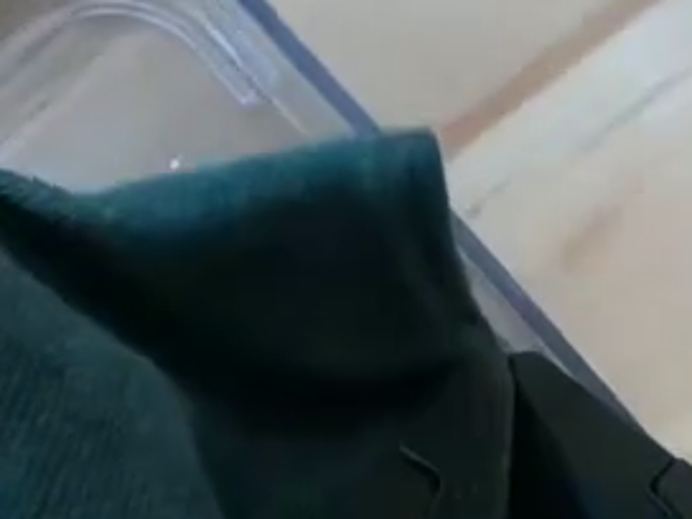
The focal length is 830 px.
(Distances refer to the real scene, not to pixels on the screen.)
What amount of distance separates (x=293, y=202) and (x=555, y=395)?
0.136 feet

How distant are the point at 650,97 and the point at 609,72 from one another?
0.01m

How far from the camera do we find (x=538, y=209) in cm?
17.7

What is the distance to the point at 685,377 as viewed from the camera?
0.592 feet

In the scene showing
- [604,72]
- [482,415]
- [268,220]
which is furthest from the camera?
[604,72]

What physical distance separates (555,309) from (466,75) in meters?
0.06

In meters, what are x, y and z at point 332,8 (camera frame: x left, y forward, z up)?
(0.002, 0.172, 0.052)

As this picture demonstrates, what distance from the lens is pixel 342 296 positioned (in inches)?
4.39

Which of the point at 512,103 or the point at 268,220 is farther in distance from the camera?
the point at 512,103

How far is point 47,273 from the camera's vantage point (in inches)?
3.93

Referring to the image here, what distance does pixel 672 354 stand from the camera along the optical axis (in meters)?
0.18

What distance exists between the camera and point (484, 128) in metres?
0.17

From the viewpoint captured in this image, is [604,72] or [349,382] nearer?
[349,382]

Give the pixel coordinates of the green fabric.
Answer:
[138,398]

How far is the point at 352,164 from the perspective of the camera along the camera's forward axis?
4.24 inches

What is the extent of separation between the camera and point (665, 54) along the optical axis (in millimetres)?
171

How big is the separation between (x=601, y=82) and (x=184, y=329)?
110 mm

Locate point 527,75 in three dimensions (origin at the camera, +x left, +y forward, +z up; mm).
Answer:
(-39, 173, 39)
